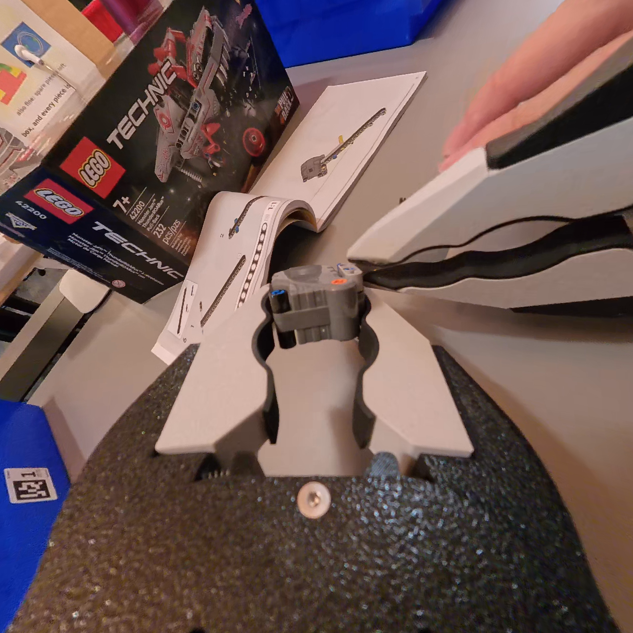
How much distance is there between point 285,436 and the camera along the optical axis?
0.588 ft

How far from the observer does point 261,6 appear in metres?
0.342

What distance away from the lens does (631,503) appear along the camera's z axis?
10.7cm

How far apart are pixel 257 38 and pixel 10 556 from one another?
0.475m

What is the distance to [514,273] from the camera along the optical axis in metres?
0.102

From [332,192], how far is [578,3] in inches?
7.22

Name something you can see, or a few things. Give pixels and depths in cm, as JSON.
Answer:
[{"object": "grey tabletop", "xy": [514, 377], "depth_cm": 14.0}, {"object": "dark set box", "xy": [142, 146], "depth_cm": 22.1}, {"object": "grey motor block", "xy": [318, 301], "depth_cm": 10.4}, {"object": "open instruction booklet", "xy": [345, 142], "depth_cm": 27.4}]

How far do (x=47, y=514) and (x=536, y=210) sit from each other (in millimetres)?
357

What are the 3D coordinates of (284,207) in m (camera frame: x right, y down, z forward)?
(-0.024, -0.081, 0.199)

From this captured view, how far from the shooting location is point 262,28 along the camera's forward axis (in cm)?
28.3

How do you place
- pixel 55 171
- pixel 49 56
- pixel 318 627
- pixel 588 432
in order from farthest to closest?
1. pixel 49 56
2. pixel 55 171
3. pixel 588 432
4. pixel 318 627

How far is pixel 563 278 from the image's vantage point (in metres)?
0.096

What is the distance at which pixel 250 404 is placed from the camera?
73mm

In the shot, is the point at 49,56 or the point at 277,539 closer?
the point at 277,539

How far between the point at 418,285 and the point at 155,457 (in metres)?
0.109

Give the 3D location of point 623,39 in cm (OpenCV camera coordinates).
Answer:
(7.8, -7.0, 6.8)

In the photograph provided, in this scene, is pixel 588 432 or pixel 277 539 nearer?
pixel 277 539

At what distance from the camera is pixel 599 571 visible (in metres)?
0.104
